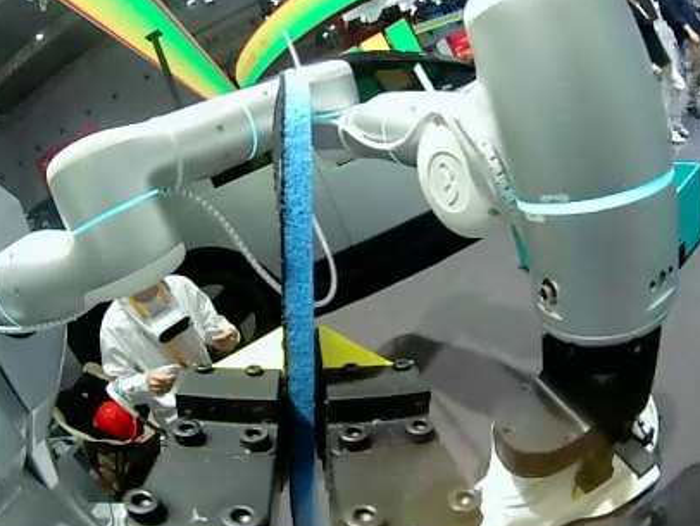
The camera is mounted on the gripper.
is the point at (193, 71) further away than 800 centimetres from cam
No.

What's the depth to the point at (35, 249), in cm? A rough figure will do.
32 centimetres, roughly.

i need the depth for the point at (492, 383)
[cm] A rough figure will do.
Maybe 53 centimetres.

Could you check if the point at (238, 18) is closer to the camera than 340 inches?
Yes.

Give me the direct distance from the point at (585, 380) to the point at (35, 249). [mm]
That's roughly 532 millimetres.

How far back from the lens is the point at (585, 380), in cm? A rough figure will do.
The point at (585, 380) sits about 18 centimetres away.

